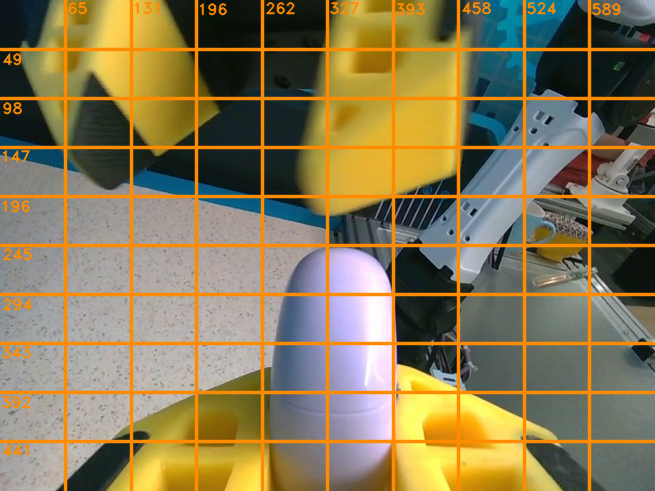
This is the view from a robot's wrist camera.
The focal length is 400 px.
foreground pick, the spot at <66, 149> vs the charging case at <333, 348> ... charging case at <333, 348>
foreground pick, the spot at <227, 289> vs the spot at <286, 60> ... spot at <286, 60>
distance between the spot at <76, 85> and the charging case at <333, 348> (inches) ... 3.4
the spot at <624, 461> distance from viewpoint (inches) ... 19.0
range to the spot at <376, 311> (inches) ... 2.5
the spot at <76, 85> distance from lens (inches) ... 3.6
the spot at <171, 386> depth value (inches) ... 15.3
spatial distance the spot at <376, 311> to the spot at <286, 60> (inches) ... 4.5
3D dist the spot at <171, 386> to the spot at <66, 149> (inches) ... 13.8
